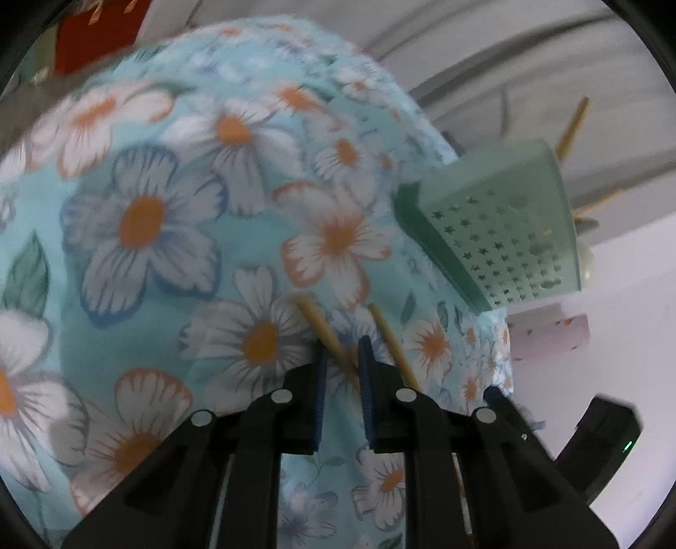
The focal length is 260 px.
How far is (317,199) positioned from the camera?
0.386 feet

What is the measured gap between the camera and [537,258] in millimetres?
184

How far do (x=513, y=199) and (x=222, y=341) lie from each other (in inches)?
7.87

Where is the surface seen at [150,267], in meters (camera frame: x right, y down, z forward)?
(-0.062, -0.006, 0.070)

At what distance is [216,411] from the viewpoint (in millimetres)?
76

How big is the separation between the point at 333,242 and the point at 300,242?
0.019 m

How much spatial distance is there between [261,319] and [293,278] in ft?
0.078

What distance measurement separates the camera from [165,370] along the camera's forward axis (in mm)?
68

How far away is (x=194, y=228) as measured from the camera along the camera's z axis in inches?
3.29

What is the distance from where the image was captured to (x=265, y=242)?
0.344 ft

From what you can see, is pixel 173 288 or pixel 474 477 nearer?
pixel 474 477

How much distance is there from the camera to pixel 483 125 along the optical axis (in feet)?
2.979

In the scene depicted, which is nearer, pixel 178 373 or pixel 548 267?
pixel 178 373

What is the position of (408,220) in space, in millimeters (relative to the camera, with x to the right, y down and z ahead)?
(57, -51, 200)

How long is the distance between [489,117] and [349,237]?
122.7cm

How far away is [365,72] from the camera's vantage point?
23.2 centimetres

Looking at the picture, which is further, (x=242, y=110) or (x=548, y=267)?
(x=548, y=267)

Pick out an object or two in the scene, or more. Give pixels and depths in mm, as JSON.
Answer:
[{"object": "green star-holed basket", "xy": [507, 236], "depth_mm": 181}, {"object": "pink roll", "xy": [549, 333], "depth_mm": 1110}, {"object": "floral tablecloth", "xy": [148, 220], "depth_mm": 71}]
